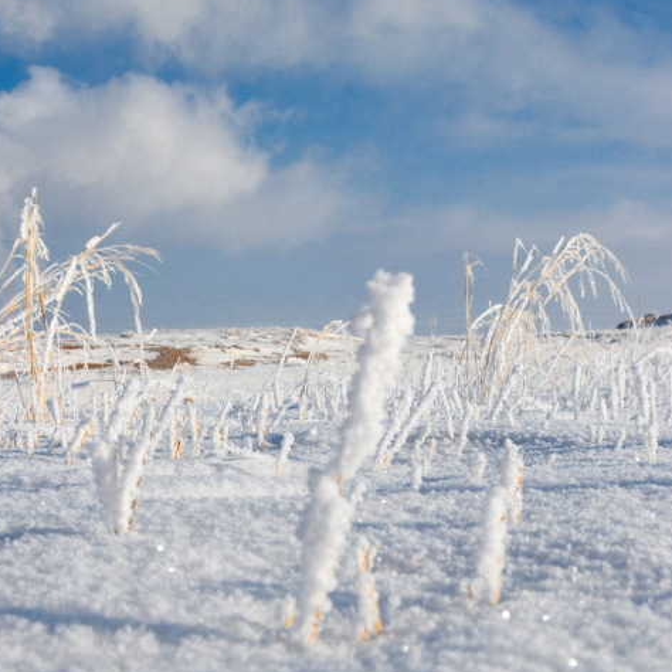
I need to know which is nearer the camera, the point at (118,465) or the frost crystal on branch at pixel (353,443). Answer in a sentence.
Of the point at (118,465) and the frost crystal on branch at pixel (353,443), the lower depth value goes to the frost crystal on branch at pixel (353,443).
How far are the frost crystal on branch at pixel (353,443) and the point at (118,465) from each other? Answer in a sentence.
The Euclidean distance from the frost crystal on branch at pixel (353,443) to the point at (118,465) measures 22.8 centimetres.
